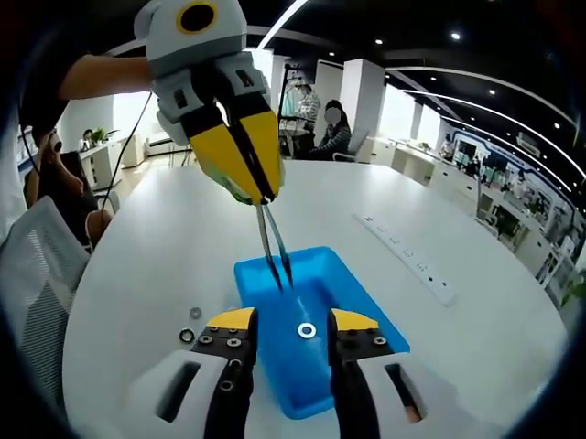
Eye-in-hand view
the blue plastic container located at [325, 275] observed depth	0.246 meters.
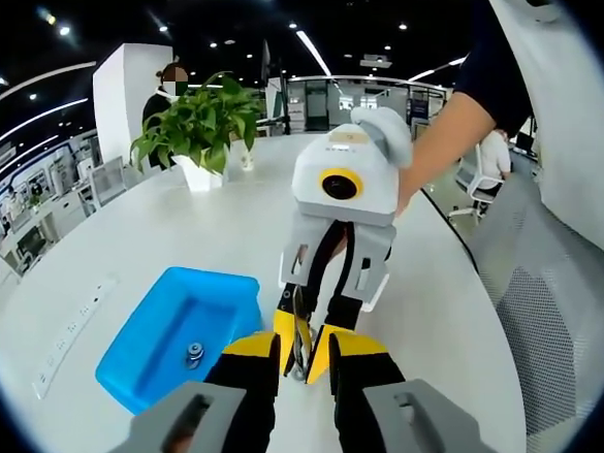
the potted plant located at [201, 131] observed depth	0.467 meters.
